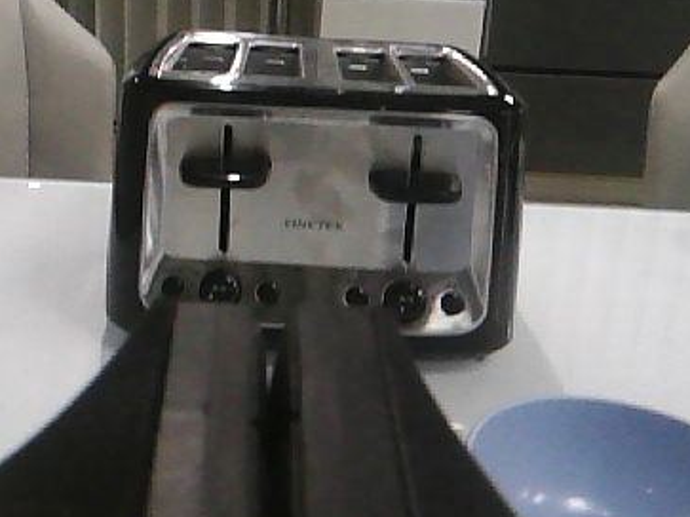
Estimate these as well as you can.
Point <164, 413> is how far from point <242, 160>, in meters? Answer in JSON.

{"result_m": 0.48}

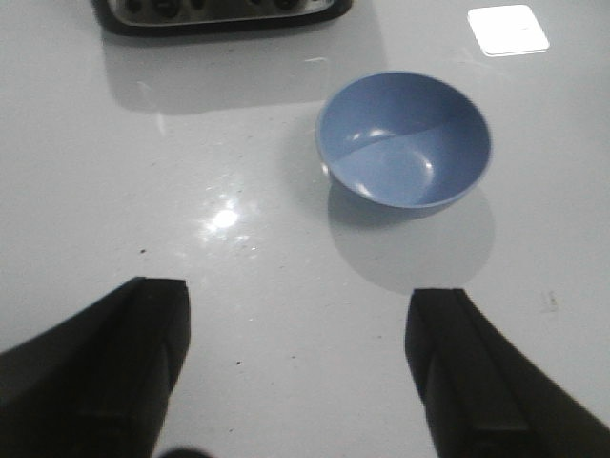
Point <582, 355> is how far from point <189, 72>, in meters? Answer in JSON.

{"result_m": 0.42}

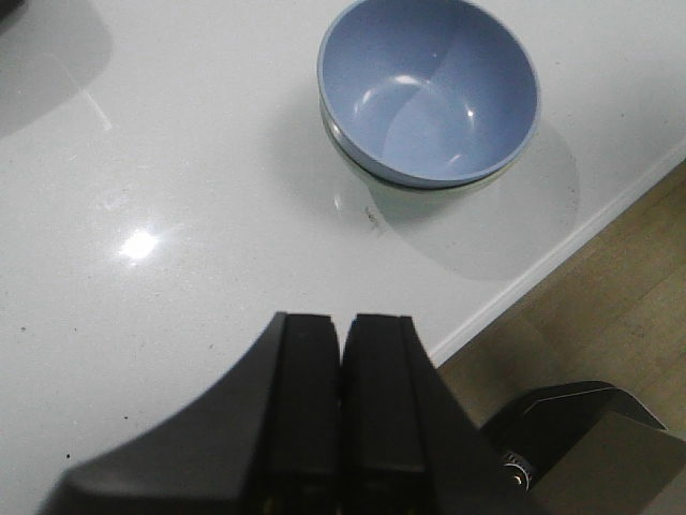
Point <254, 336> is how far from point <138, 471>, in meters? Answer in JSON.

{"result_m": 0.27}

